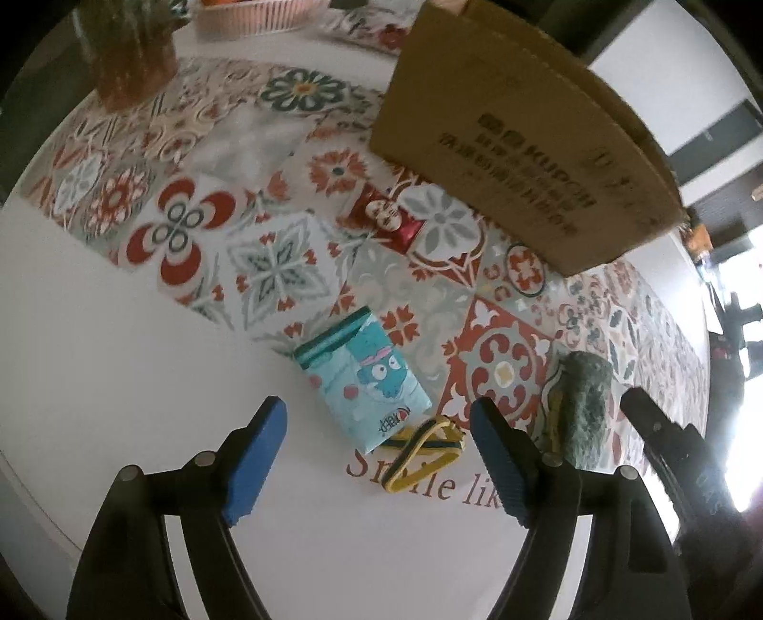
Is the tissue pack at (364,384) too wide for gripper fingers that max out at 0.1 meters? No.
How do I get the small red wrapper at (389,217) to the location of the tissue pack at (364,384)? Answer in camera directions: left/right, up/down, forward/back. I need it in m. 0.015 meters left, 0.108 meters down, 0.037 meters back.
